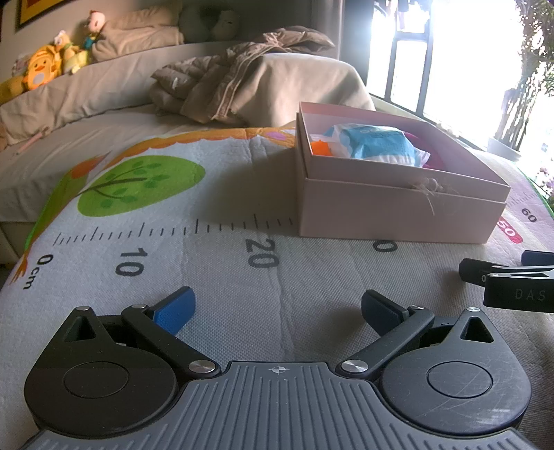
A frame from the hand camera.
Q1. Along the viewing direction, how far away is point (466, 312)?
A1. about 7.7 centimeters

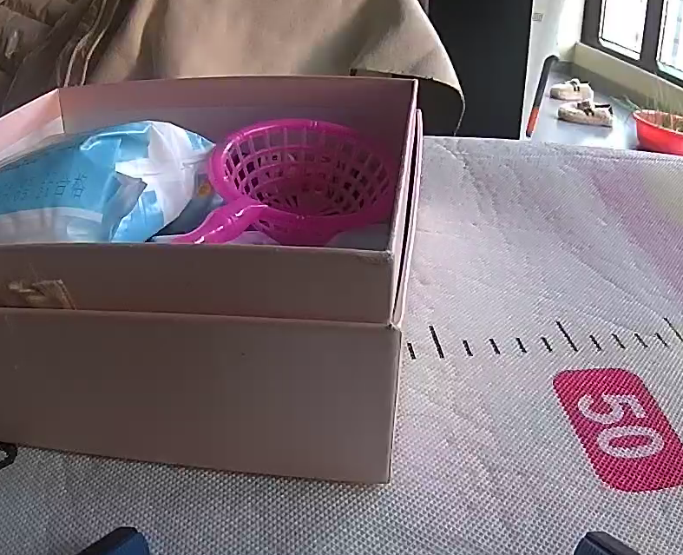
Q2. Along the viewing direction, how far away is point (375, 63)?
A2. about 61.4 centimeters

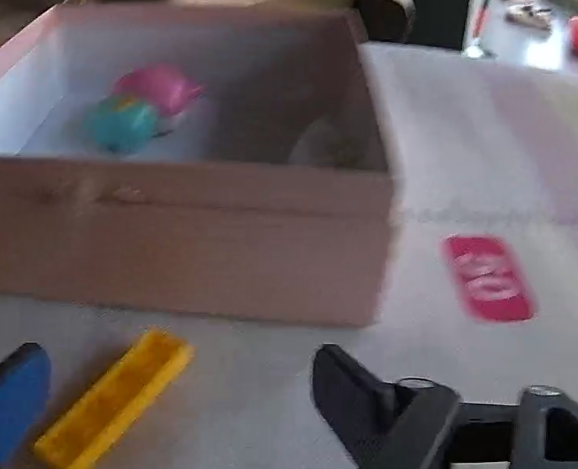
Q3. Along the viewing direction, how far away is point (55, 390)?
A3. about 19.2 centimeters

